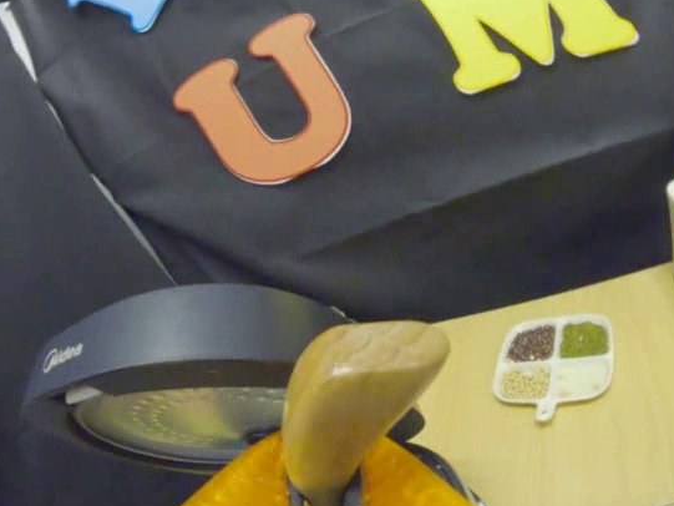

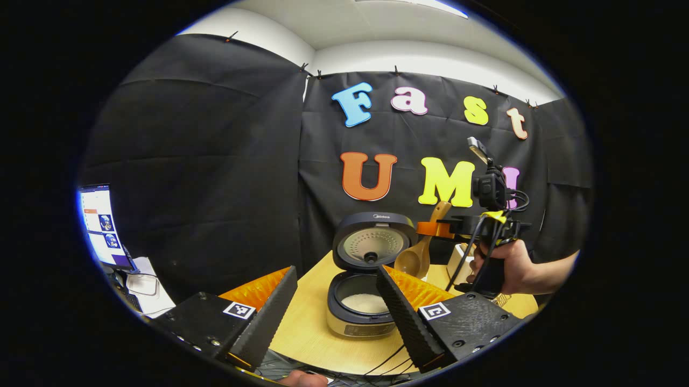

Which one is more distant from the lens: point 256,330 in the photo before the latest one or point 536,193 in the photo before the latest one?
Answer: I think point 536,193 in the photo before the latest one.
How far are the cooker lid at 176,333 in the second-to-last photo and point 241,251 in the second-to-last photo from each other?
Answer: Roughly 653 mm in a straight line.
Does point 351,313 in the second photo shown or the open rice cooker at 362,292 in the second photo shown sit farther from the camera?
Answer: The open rice cooker at 362,292 in the second photo shown sits farther back.
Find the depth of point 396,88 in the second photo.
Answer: Approximately 840 mm.
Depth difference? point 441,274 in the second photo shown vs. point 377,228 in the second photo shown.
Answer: 258 mm, approximately.
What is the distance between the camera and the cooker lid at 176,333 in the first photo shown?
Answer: Somewhere near 148 mm.
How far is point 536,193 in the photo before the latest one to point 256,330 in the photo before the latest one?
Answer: I get 607 mm.
